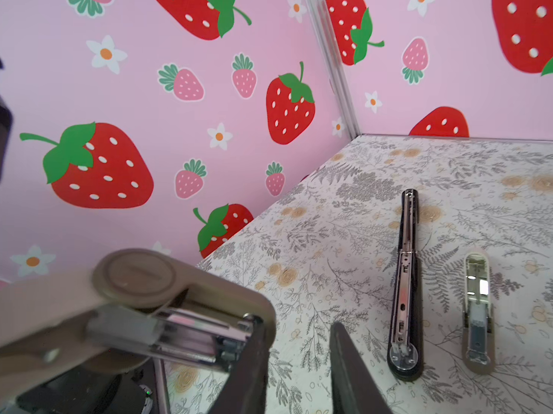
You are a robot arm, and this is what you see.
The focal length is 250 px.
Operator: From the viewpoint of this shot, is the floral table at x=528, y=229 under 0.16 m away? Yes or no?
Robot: No
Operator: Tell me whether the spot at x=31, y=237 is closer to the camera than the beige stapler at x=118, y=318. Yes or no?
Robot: No
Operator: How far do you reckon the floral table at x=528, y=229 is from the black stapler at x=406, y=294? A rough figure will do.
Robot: 19 cm
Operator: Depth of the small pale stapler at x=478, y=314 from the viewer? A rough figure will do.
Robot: 25 cm
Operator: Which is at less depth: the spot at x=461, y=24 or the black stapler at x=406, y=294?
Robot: The black stapler at x=406, y=294
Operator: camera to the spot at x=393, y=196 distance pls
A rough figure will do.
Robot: 49 cm
